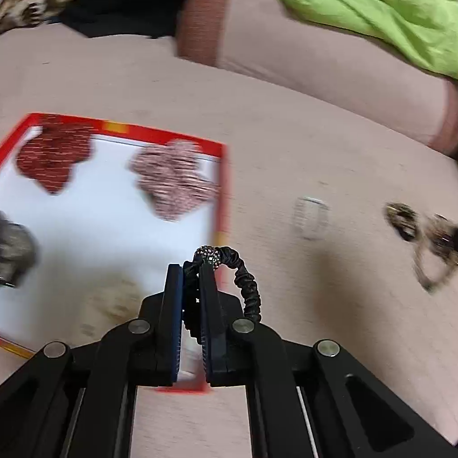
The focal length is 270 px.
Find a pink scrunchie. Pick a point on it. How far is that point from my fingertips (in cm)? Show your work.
Where the fingertips would meet: pixel (190, 273), depth ≈ 13.1 cm
Pink scrunchie: pixel (175, 180), depth ≈ 26.3 cm
Forward = object depth - fingertip depth = 26.3 - 13.1 = 13.2 cm
Right of the fingertips ≈ -1.5 cm
Down from the fingertips ≈ -5.5 cm
Distance = √(forward² + right² + down²) = √(13.2² + (-1.5)² + (-5.5)²) = 14.4 cm
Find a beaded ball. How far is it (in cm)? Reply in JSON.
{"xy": [208, 256], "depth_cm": 12.8}
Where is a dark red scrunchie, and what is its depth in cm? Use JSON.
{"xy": [53, 157], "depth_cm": 25.2}
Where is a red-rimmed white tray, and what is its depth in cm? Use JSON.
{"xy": [220, 175], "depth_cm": 30.3}
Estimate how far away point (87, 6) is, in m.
0.513
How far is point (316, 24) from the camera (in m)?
0.446
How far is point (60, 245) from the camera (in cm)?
22.7
